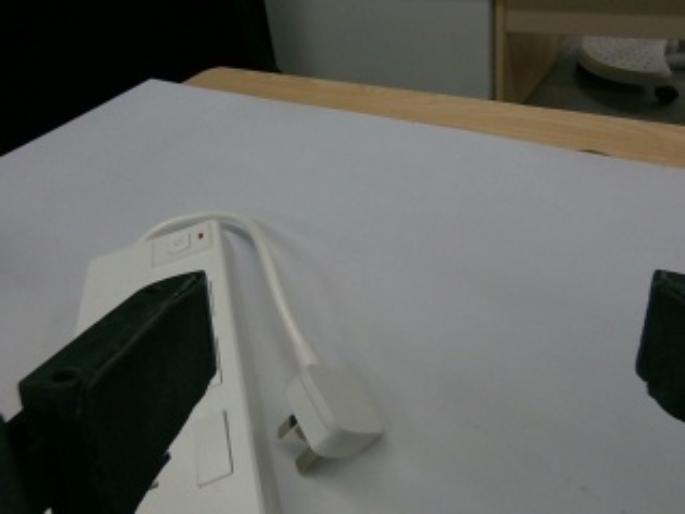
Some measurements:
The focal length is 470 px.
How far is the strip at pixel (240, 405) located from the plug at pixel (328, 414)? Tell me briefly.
approx 4.6 cm
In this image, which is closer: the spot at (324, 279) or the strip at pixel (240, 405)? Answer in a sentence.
I'd say the strip at pixel (240, 405).
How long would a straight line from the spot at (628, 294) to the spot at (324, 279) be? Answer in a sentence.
I'd say 17.1 cm.
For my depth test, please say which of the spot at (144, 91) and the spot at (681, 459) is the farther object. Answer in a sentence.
The spot at (144, 91), it's more distant.
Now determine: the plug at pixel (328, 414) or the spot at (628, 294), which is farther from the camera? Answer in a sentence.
I'd go with the spot at (628, 294).
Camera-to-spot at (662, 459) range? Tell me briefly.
17.3 cm, roughly.
